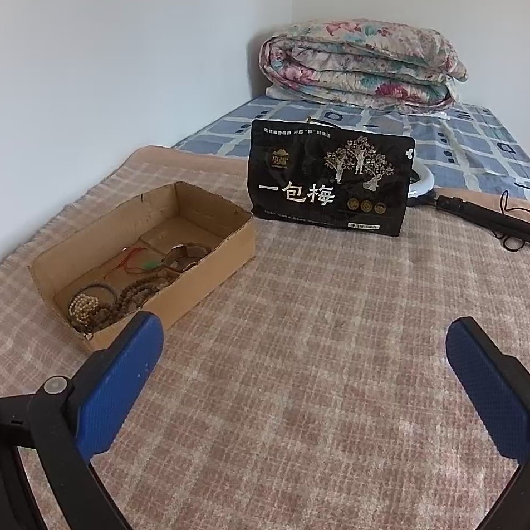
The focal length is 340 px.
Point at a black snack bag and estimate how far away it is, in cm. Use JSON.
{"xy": [324, 175], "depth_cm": 49.0}
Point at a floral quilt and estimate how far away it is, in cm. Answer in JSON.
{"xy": [374, 64], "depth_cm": 110.7}
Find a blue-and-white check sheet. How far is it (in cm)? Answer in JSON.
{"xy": [466, 147], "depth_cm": 91.0}
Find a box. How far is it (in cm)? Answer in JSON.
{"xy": [170, 215], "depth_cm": 50.3}
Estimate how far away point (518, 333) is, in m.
0.331
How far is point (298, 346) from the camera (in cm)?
33.1
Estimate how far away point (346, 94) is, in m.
1.181
